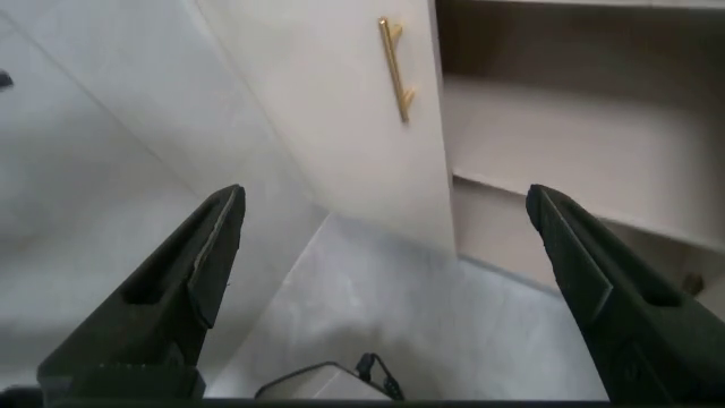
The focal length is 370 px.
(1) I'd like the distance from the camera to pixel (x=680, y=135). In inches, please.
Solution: Pixel (x=680, y=135) sits about 19.4 in away.
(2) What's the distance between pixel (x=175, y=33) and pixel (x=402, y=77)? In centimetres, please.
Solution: About 36.2 cm, straight-line.
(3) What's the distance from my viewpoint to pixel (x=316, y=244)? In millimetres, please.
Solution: Estimated at 1098 mm.
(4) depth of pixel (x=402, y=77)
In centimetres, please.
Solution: Looks like 46.0 cm.
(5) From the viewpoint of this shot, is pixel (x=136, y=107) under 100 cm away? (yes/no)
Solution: Yes
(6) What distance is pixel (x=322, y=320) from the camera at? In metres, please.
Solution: Roughly 0.980 m from the viewpoint.
